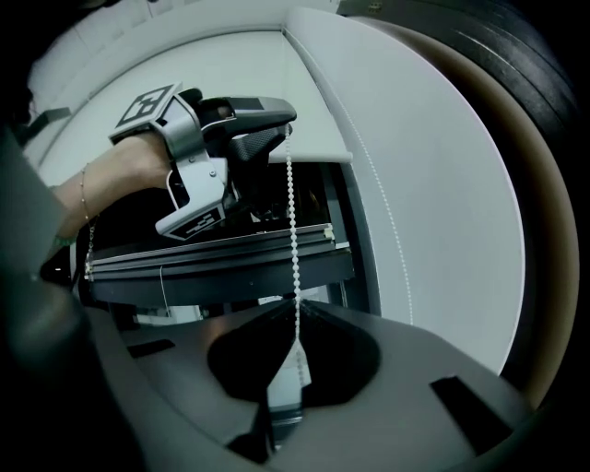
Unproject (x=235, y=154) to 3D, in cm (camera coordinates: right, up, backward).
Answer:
(-6.9, 9.1, -14.0)

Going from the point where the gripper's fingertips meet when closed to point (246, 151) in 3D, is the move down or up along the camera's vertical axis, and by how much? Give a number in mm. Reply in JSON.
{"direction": "up", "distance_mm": 147}

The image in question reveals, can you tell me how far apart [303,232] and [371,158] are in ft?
0.671

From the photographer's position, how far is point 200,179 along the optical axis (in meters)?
0.093

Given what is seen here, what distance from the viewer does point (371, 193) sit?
0.829 feet

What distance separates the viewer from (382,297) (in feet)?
0.824

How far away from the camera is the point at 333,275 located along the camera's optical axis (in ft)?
0.974

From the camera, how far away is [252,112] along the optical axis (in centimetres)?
10.1

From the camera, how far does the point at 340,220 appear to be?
30.3 cm

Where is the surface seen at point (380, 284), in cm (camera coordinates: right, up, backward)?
(17.7, -10.6, -25.6)

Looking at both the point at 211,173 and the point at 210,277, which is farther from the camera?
the point at 210,277

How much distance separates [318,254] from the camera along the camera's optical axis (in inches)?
11.59

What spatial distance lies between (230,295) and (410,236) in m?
0.339

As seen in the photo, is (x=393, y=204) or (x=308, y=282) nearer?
(x=393, y=204)

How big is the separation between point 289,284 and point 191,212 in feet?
0.750

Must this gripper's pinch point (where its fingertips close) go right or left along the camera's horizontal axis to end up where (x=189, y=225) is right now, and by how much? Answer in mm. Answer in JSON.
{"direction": "left", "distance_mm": 82}

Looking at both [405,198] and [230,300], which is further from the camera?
[230,300]

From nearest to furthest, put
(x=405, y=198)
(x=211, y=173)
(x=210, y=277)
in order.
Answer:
(x=211, y=173)
(x=405, y=198)
(x=210, y=277)

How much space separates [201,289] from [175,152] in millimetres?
255

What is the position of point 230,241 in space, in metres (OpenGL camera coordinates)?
(-0.128, -0.016, -0.260)

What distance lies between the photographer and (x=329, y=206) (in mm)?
304

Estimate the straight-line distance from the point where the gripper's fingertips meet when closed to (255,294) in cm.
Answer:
18.2

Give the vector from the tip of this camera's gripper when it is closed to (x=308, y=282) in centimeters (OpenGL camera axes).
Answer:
(3.3, -5.0, -17.8)

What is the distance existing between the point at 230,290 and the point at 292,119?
0.966 ft

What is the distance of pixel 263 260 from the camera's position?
26.5 cm

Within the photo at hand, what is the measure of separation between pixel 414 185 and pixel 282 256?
254mm

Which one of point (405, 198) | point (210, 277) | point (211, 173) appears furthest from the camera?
point (210, 277)
